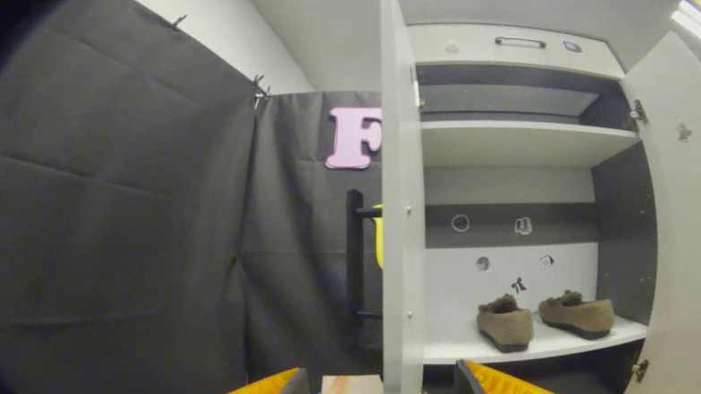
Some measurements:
1. Find the depth of the shoe cabinet at [517, 141]. Report lengths in centimetres. Answer in JSON.
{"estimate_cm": 52.3}
2. In the actual world, the spot at [189, 235] is how far from the shoe cabinet at [517, 141]? Report lengths in centimetres. Answer in JSON.
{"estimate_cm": 98.0}
3. What's the distance to the spot at [587, 380] from the camera position? Report lengths in centimetres. Answer in JSON.
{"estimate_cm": 36.8}
4. Is the gap between the camera and the spot at [239, 43] smaller than 100 cm? Answer in JSON.
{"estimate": false}
5. From the camera's viewpoint, is the spot at [548, 121] closer in than the spot at [189, 235]? Answer in JSON.
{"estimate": true}
6. Please tell me the depth of the spot at [164, 258] as seen from the camera. Report lengths in centimetres. Answer in JSON.
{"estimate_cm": 73.2}
7. Find the depth of the spot at [493, 249]. Report lengths in centimetres. Answer in JSON.
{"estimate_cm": 65.6}
